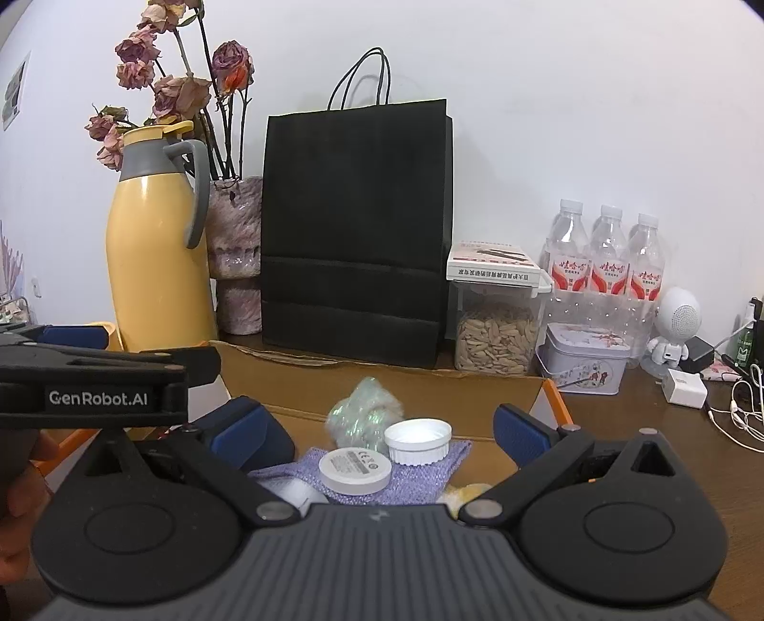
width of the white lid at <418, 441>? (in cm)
3.8cm
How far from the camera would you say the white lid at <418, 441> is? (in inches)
7.9in
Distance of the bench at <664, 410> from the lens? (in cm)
32.5cm
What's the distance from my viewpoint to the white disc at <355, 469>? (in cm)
18.4cm
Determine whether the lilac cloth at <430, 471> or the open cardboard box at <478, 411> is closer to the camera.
The lilac cloth
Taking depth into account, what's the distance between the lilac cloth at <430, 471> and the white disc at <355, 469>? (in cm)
4.3cm
